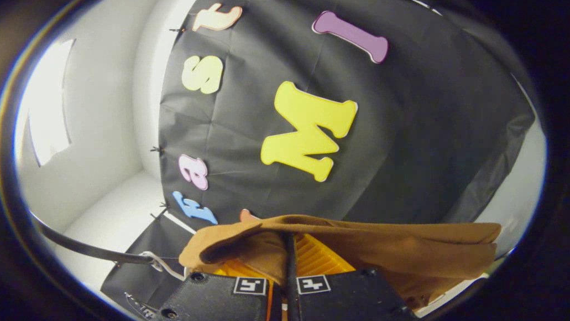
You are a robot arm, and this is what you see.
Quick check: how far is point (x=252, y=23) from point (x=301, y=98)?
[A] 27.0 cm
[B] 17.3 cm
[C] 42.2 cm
C
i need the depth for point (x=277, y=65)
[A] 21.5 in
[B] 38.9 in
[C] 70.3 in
A
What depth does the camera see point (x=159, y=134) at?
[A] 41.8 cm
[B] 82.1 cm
B
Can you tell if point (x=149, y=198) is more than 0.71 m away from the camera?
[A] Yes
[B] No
A
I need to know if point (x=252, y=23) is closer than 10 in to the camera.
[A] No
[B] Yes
A
